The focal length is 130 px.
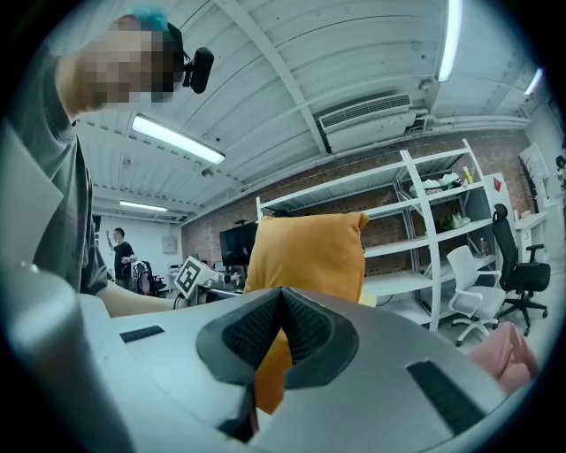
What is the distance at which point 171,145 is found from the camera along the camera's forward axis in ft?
4.946

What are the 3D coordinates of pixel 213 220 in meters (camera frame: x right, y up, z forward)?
(-1.943, 0.088, 3.472)

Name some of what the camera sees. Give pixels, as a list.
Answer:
- pillow [309, 248]

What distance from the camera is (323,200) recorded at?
2035 mm

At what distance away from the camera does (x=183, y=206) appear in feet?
11.338

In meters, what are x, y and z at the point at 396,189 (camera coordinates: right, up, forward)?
(1.604, 0.485, 1.540)

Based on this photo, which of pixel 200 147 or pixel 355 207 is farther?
pixel 355 207

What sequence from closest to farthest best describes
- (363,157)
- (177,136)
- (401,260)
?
1. (177,136)
2. (401,260)
3. (363,157)

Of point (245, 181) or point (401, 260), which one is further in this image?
point (245, 181)

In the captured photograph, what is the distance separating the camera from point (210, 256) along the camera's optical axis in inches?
134.29

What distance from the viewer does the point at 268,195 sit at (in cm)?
266.1

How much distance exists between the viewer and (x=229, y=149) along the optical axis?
1.739 metres

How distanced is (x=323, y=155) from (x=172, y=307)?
2.458m

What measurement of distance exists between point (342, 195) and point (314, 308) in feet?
6.805

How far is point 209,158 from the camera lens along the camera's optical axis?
157.1cm

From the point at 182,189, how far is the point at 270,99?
9.341ft

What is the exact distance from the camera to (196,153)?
1.416 meters

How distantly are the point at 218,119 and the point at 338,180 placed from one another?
1669 millimetres
